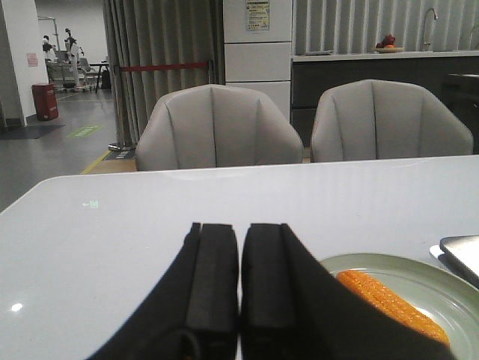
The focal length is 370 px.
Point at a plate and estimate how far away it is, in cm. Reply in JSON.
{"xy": [439, 294], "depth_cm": 39.9}
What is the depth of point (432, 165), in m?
0.853
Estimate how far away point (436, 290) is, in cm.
40.3
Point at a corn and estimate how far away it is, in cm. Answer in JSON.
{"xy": [358, 281], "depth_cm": 37.2}
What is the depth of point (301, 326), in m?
0.076
